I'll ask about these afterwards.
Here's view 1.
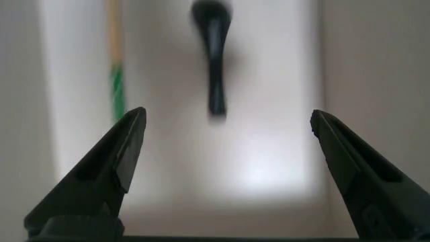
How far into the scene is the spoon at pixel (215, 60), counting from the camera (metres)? 0.255
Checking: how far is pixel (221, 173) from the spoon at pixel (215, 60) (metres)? 0.137
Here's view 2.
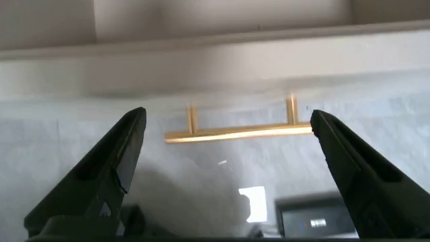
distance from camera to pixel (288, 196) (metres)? 0.658
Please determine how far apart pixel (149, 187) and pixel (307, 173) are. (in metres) 0.479
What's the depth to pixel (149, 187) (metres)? 0.655
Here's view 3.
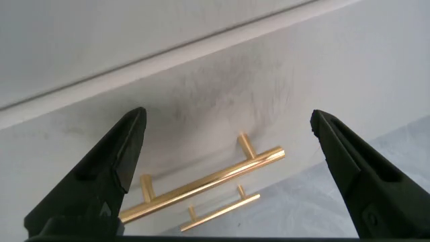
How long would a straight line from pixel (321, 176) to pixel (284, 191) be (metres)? 0.110
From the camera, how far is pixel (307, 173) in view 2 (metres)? 0.657
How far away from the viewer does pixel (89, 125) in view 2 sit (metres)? 0.666
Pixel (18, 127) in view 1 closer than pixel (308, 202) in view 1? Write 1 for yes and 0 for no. 1
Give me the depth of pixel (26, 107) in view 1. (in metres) 0.231
